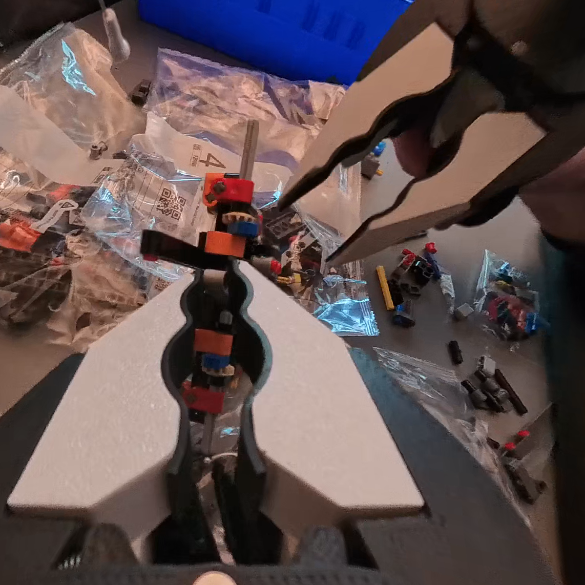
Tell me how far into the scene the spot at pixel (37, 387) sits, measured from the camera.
It's roughly 0.076 meters from the lens.

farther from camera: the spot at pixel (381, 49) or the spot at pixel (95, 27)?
Probably the spot at pixel (95, 27).

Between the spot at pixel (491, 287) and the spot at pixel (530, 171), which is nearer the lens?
It's the spot at pixel (530, 171).

